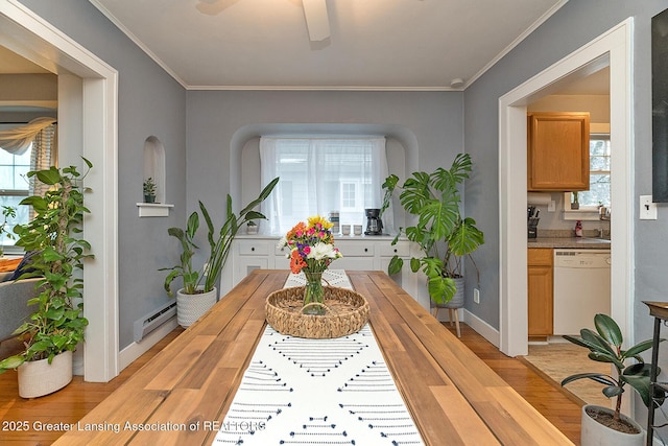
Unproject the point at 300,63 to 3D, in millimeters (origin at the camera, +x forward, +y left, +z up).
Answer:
(2971, 312, 1468)

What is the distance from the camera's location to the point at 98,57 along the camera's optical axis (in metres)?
2.18

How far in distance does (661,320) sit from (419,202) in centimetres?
194

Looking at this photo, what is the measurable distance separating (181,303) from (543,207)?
3.93 m

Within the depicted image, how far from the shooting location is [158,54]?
284 centimetres

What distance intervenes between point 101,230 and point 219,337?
1769 millimetres

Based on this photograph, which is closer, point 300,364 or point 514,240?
point 300,364

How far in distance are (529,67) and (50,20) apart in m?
3.12

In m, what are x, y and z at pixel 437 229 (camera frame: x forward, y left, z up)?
(2.85, -0.92, -0.06)

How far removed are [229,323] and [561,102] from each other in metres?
4.08

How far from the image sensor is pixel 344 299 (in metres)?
1.39

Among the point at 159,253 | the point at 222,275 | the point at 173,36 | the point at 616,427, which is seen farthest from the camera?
the point at 222,275

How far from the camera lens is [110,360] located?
2.33 metres

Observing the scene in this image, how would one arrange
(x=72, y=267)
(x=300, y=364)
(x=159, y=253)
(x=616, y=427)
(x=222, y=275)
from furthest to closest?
1. (x=222, y=275)
2. (x=159, y=253)
3. (x=72, y=267)
4. (x=616, y=427)
5. (x=300, y=364)

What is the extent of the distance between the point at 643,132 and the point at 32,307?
406 cm

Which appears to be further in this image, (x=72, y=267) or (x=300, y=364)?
(x=72, y=267)

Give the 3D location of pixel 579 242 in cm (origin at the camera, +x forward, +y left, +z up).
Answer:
(303, -230, -19)

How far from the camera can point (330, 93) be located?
3568 millimetres

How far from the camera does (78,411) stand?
1963 millimetres

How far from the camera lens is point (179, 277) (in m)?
3.36

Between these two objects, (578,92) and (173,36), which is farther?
(578,92)

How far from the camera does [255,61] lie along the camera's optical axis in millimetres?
2939

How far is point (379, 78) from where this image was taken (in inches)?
130
